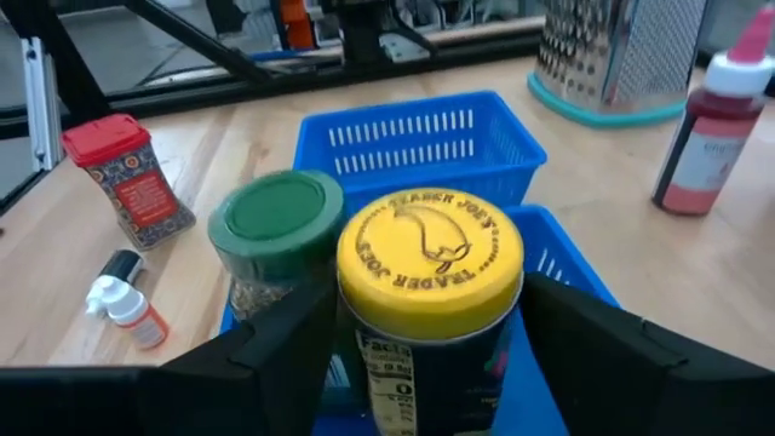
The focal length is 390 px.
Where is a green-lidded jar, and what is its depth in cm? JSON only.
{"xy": [276, 218], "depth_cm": 12.2}
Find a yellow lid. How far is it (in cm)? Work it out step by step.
Position in the image: (430, 259)
Edge pixels: (338, 264), (521, 264)
Apparent span = 521 - 338 = 183 px
Physical span ≈ 4.5 cm
Depth = focal length * physical span / apparent span = 390 * 4.5 / 183 = 9.6 cm
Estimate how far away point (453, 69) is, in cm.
51.8
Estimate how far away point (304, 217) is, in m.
0.121
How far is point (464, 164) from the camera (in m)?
0.331
